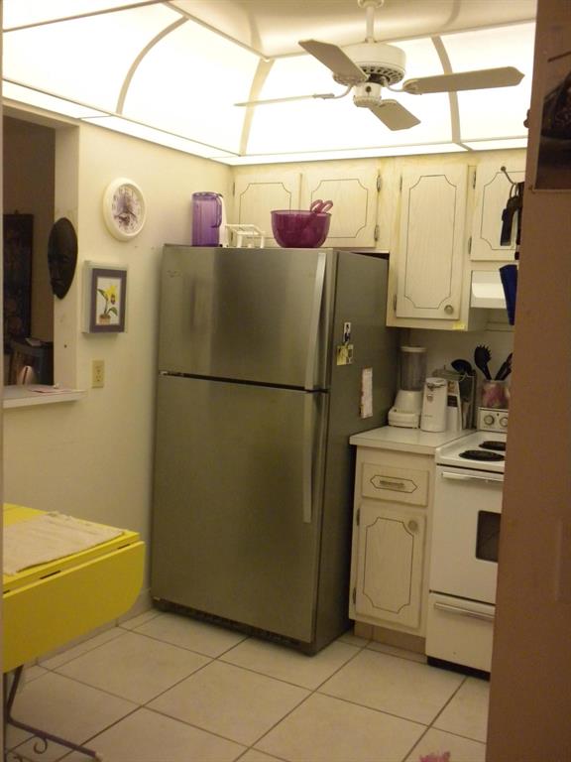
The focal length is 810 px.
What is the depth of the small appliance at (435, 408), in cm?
370.0
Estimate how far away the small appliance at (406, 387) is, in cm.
380.0
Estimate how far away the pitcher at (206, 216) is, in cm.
369.5
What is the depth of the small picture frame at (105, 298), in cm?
334.5
